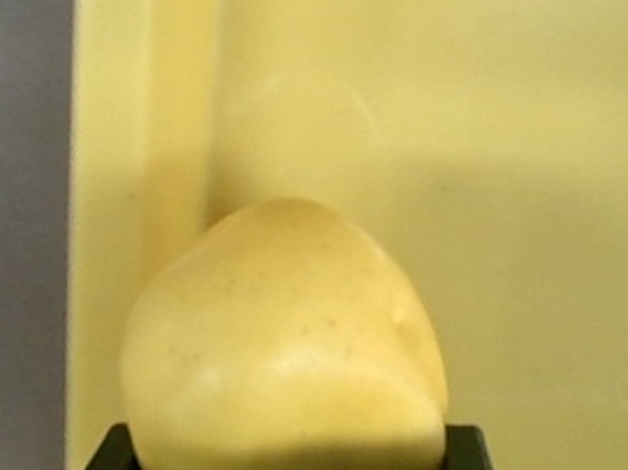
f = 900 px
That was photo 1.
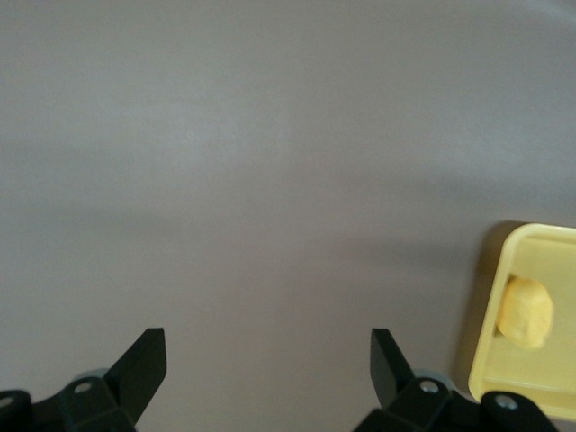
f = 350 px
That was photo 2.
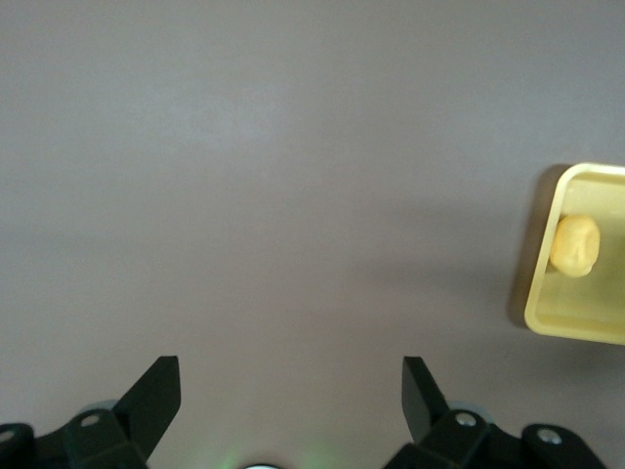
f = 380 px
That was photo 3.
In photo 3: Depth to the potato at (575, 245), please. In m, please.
about 0.534 meters
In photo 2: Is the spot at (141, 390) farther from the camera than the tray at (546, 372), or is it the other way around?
the tray at (546, 372)
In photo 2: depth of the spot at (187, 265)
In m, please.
about 0.506 meters
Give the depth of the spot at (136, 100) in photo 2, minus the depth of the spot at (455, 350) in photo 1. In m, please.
0.248 meters
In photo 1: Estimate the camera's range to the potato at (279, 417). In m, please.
about 0.133 meters
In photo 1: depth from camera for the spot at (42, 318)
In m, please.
about 0.223 meters
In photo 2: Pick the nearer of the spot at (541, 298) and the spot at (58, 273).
the spot at (541, 298)
